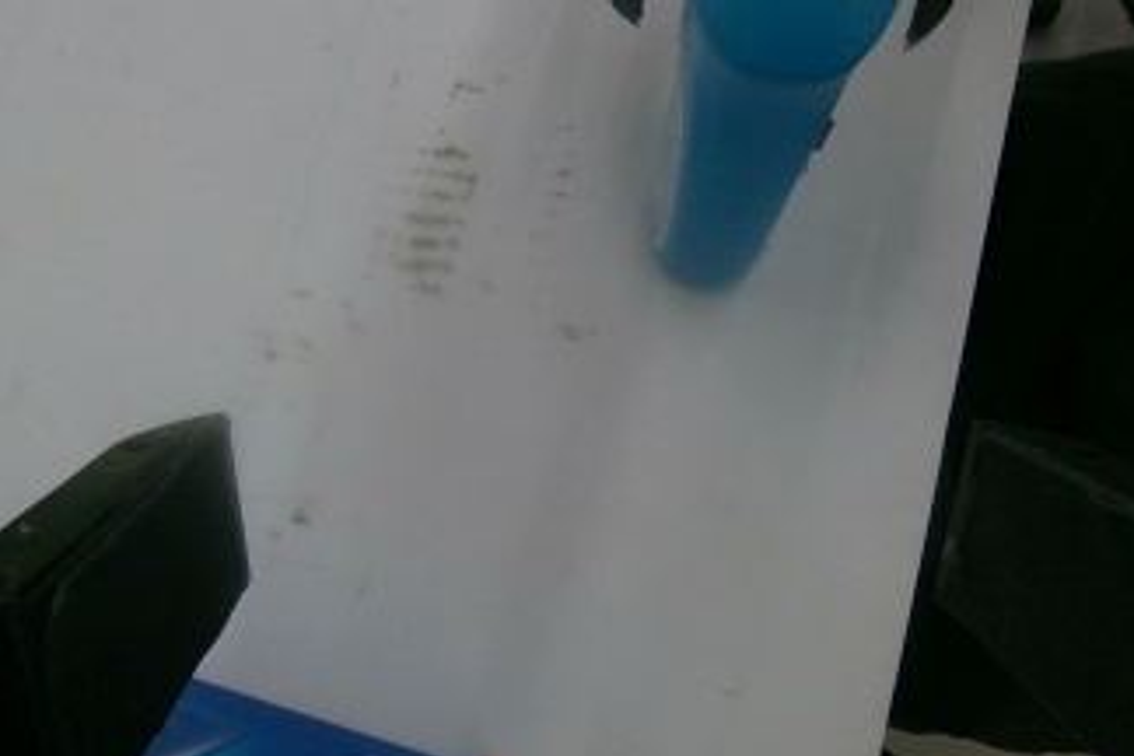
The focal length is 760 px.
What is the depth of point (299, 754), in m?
0.286
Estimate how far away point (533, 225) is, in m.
0.346
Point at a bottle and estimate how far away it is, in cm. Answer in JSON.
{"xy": [768, 50], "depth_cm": 18.4}
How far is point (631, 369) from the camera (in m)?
0.331
